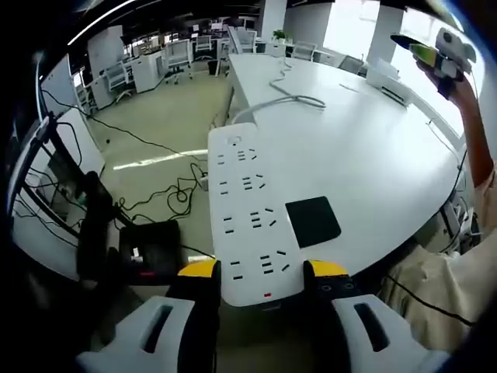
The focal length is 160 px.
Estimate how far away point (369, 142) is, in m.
0.279
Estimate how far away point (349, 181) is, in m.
0.204
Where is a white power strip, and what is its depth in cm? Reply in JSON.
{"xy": [256, 246], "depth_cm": 13.3}
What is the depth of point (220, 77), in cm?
261.7
